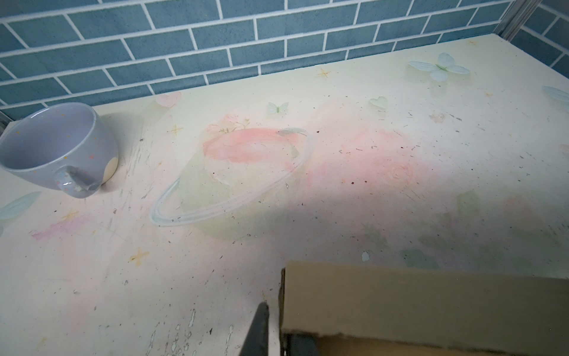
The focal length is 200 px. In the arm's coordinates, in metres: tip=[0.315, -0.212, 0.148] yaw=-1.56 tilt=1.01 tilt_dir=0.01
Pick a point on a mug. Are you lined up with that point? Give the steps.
Mug: at (58, 147)
Where the gripper would land if lowered straight down: (275, 318)
Gap right in the picture ≈ -0.341 m
Gap up in the picture ≈ 0.221 m
Picture right, in the arm's axes = (cos(yaw), sin(yaw)) = (cos(-1.56), sin(-1.56)) = (0.011, -1.000)
Picture up, in the arm's axes = (-sin(yaw), cos(yaw)) = (1.000, 0.011)
Move = gap right × picture right + gap up × picture up = -0.341 × (0.011, -1.000) + 0.221 × (1.000, 0.011) = (0.217, 0.343) m
Goal = tip + move = (0.315, -0.212) + (0.217, 0.343) = (0.532, 0.131) m
Length of the move = √(0.217² + 0.343²) = 0.406 m
Lined up (within 0.02 m)? 0.406 ≥ 0.02, so no
